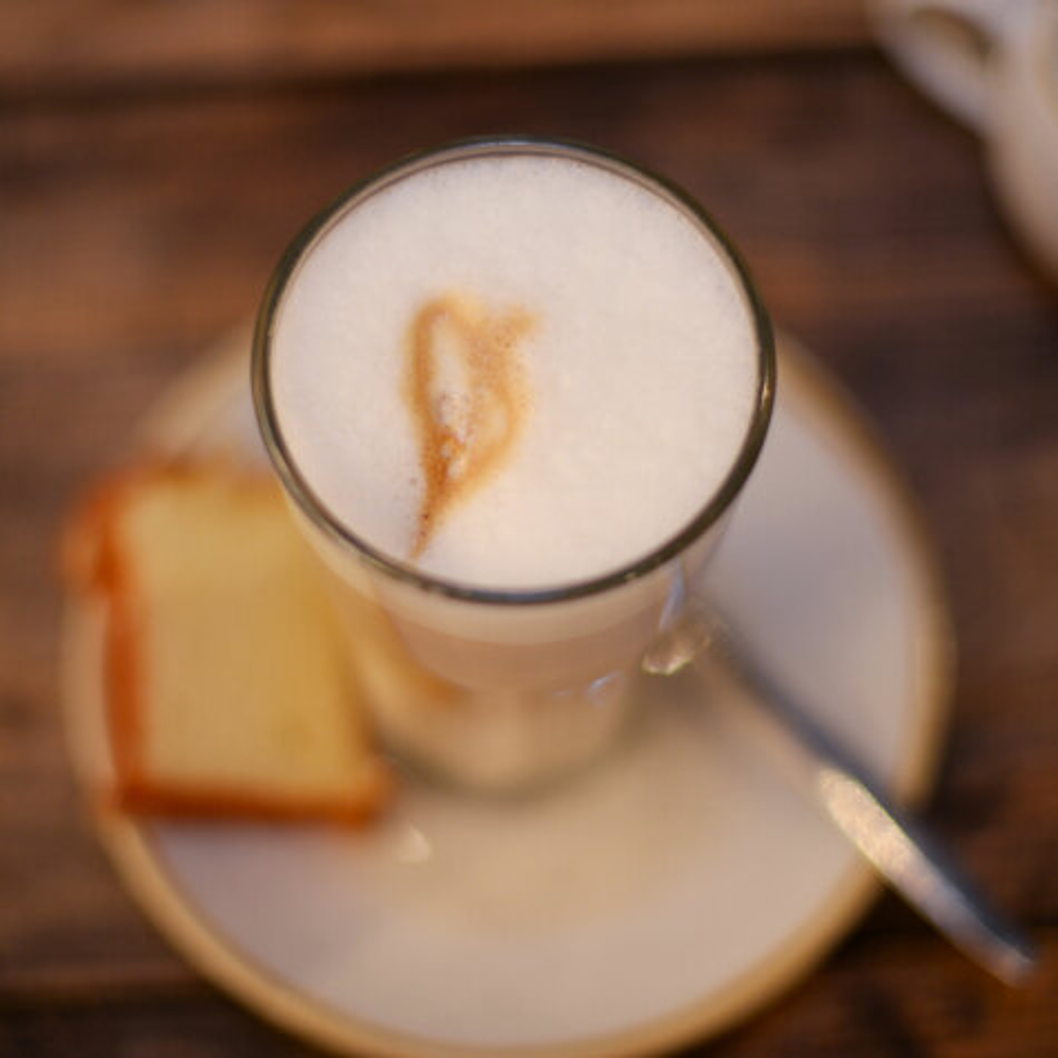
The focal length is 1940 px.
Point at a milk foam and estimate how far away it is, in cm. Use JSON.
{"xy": [580, 366], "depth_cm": 30.0}
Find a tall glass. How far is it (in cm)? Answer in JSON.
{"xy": [484, 638], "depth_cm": 29.7}
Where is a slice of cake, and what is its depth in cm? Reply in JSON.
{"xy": [221, 653], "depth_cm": 38.8}
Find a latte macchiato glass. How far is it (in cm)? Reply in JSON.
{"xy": [508, 437], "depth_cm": 29.8}
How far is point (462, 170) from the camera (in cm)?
31.2
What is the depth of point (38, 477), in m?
0.416
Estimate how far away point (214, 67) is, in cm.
45.1
